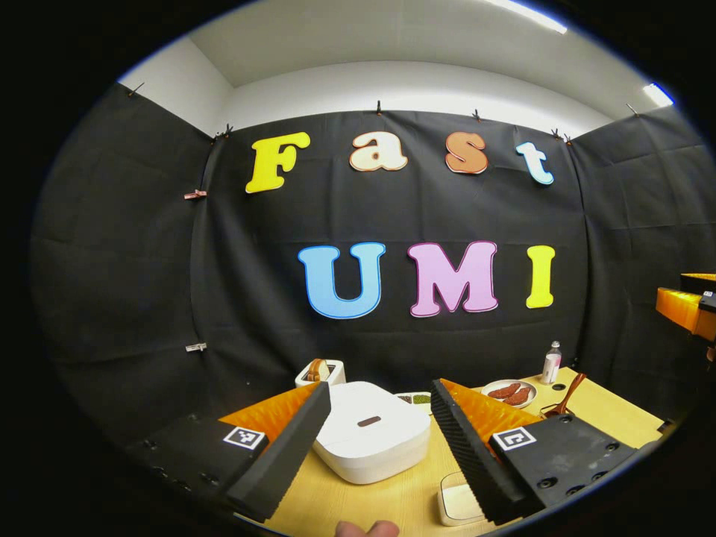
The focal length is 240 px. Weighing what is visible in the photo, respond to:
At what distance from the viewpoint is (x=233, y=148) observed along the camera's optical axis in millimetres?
941

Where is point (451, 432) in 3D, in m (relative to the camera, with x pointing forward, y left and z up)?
(0.072, -0.038, -0.080)

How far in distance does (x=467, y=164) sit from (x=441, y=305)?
26.17 inches

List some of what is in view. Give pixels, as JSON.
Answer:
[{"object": "rice box", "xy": [459, 500]}, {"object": "dark slot-shaped button", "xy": [368, 421]}, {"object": "wooden spoon", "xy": [561, 405]}]

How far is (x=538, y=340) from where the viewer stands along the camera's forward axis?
2.489 feet

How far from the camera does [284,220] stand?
0.888m

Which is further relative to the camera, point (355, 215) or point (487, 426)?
point (355, 215)

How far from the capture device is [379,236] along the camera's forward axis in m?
0.858

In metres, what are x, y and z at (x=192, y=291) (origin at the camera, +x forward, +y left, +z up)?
(0.840, 0.715, -0.104)

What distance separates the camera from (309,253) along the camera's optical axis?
874 millimetres

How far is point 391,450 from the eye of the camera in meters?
0.286

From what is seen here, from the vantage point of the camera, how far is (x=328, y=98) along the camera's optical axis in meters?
0.932

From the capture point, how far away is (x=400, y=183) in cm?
86.7

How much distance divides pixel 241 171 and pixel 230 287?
594 mm

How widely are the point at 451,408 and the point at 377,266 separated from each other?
773 mm

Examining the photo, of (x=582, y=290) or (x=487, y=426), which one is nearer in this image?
(x=487, y=426)

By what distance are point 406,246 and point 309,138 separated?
702 millimetres

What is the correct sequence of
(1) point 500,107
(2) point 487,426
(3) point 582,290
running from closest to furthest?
(2) point 487,426, (3) point 582,290, (1) point 500,107
